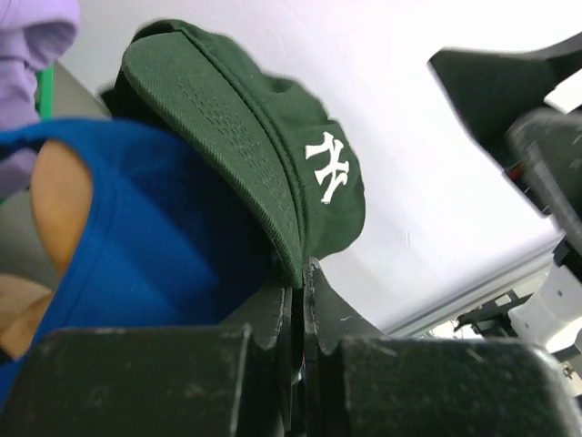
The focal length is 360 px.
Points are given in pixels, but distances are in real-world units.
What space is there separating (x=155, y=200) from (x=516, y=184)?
22.4 centimetres

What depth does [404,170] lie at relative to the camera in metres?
0.593

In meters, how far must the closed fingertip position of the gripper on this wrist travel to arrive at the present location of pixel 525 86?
0.199

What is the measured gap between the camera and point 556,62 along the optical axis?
217 mm

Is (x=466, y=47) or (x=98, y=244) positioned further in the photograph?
(x=466, y=47)

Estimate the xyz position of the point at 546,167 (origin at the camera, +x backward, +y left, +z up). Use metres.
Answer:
(-0.153, -0.109, 0.023)

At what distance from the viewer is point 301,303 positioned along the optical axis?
96 millimetres

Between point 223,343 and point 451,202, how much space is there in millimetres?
650

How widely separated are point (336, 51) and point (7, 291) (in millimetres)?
477

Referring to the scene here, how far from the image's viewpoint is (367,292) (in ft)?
2.369

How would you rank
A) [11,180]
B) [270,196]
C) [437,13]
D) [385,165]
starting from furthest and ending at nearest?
[385,165] > [437,13] > [11,180] > [270,196]

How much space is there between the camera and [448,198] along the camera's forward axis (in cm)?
61.6

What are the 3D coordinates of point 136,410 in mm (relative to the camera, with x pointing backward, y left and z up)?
(-30, 13, -16)

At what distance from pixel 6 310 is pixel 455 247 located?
0.654 meters

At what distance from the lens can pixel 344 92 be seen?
538mm

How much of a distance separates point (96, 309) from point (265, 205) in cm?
6.9

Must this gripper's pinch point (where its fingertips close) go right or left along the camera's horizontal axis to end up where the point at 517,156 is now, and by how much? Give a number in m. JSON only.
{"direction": "right", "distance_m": 0.096}

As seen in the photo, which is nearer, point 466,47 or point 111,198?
point 111,198

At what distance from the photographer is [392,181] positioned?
1.977 feet

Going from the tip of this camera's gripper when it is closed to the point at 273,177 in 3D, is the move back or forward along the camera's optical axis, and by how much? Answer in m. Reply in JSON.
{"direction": "back", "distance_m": 0.030}

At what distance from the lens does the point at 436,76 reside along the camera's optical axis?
22.6cm

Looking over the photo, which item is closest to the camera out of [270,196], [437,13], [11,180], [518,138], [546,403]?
[546,403]

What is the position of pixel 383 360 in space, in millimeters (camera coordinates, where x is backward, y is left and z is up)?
(-32, -8, -13)

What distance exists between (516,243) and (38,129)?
73.4cm

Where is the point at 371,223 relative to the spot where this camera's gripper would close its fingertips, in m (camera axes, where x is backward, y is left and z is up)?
(-0.494, -0.136, 0.011)

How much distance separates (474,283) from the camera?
70.2 cm

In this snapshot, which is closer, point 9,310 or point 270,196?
point 270,196
